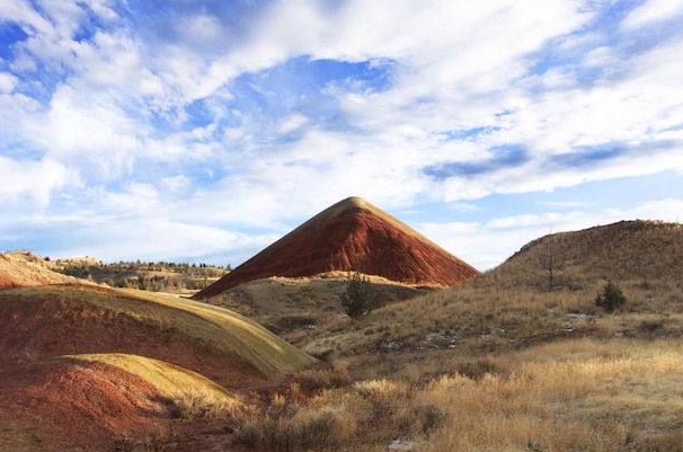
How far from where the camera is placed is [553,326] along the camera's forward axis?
25.1m

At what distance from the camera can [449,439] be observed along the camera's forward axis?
7.99 meters

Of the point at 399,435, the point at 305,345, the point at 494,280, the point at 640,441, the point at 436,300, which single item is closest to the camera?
the point at 640,441

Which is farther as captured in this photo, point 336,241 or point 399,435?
point 336,241

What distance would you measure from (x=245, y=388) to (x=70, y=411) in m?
6.02

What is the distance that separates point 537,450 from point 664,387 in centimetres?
553

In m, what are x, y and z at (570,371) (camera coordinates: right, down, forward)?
(6.31, 4.00, 13.78)

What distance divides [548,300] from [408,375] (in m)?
18.0

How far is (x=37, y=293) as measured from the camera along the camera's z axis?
16.6 metres

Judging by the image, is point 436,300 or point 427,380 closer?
point 427,380

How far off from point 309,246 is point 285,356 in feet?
163

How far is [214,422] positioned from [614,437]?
7627 millimetres

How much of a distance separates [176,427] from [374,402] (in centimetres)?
459

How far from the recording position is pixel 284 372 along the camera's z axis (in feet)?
59.2

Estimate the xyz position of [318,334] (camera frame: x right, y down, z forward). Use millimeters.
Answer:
(-1486, 6975, 32221)

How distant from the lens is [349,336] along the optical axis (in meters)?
28.9

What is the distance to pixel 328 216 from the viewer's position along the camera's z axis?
79439 mm

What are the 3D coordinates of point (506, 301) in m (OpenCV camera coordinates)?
(10.41, 4.77, 31.60)

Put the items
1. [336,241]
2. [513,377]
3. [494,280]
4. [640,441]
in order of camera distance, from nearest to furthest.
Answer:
[640,441], [513,377], [494,280], [336,241]

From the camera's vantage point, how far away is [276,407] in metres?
11.4

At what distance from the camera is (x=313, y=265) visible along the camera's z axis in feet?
207

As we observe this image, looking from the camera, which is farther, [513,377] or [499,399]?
[513,377]

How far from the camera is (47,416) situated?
9007 mm
